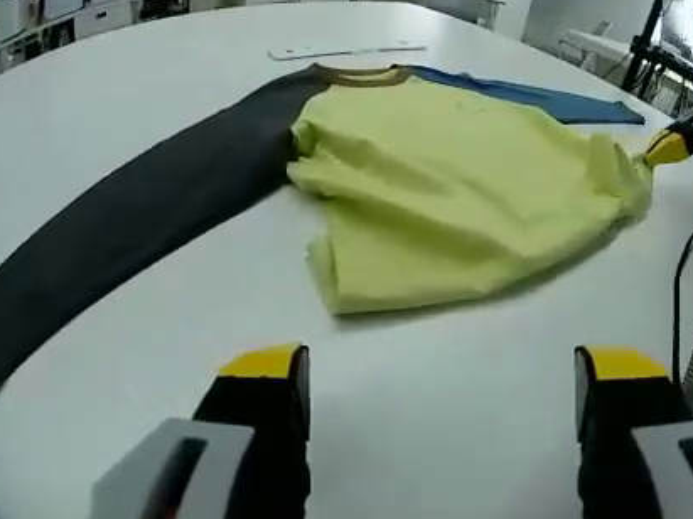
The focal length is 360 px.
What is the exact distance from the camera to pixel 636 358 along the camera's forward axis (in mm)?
79

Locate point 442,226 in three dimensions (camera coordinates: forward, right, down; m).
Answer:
(0.201, 0.056, -0.019)

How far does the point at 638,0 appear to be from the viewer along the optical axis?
2347 mm

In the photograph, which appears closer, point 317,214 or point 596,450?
point 596,450

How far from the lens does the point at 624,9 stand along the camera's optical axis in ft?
8.390

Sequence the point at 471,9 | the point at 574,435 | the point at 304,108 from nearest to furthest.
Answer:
the point at 574,435 → the point at 304,108 → the point at 471,9

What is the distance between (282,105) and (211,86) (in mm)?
127

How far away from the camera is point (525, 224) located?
208 mm

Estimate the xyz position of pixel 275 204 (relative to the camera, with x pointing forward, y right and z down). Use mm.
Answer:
(238, -49, -36)

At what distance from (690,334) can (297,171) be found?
307 mm

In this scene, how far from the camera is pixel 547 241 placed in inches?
7.72

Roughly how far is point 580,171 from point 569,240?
11.6cm

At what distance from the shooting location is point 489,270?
0.619 feet

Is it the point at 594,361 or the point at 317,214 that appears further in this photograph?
the point at 317,214

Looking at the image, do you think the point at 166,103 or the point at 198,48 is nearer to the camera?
the point at 166,103

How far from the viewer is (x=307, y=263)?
20.5 centimetres

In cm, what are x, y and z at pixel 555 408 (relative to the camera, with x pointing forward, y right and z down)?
(14.1, 9.4, 7.8)

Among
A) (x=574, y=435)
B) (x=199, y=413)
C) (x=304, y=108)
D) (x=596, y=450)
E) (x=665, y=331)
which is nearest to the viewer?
(x=596, y=450)

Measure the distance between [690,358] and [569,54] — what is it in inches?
128.77

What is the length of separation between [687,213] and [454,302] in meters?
0.318

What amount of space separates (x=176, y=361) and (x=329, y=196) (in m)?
0.145

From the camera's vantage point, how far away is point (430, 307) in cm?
18.6

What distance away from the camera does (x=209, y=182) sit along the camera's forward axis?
24.7 cm
